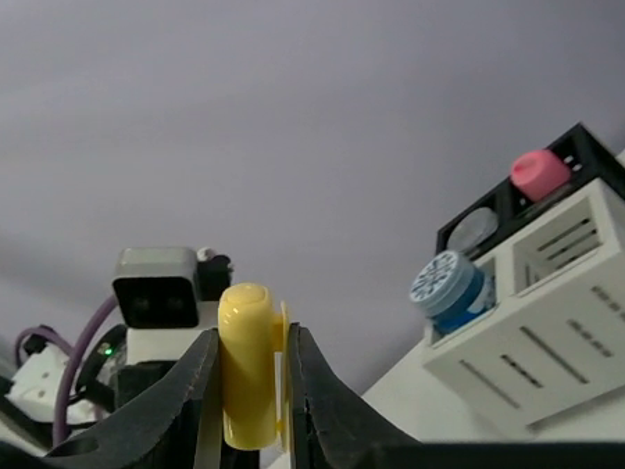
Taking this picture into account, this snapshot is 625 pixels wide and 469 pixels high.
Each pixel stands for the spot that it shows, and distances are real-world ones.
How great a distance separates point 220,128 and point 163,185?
112 mm

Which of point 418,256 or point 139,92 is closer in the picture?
point 139,92

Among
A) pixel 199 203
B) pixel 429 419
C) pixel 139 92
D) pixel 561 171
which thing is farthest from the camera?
pixel 199 203

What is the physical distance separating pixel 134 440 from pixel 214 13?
685 millimetres

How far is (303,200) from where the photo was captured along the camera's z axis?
0.753 meters

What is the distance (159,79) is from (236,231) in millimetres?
223

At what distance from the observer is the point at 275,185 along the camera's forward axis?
2.449 feet

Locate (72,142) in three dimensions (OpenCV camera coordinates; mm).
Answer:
(-323, -124, 727)

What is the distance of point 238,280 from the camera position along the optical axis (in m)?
0.790

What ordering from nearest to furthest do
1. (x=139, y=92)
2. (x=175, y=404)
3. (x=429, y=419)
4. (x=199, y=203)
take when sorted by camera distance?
(x=175, y=404) → (x=429, y=419) → (x=139, y=92) → (x=199, y=203)

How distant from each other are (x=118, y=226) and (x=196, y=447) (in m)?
0.735

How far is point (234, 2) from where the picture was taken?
0.677 meters

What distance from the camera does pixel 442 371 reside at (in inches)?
19.04

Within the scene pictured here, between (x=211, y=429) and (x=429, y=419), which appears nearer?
(x=211, y=429)

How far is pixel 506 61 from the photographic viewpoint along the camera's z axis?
2.297ft

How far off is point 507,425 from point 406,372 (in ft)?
0.901

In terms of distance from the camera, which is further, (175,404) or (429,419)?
(429,419)

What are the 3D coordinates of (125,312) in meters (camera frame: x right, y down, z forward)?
(-0.099, 0.042, 0.284)

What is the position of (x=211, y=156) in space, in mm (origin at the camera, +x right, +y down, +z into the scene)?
(-135, -104, 734)

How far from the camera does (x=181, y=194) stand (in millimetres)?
750

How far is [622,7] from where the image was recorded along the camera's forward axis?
682 mm

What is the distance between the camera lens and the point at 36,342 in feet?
1.714

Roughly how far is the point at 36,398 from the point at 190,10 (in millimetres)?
481
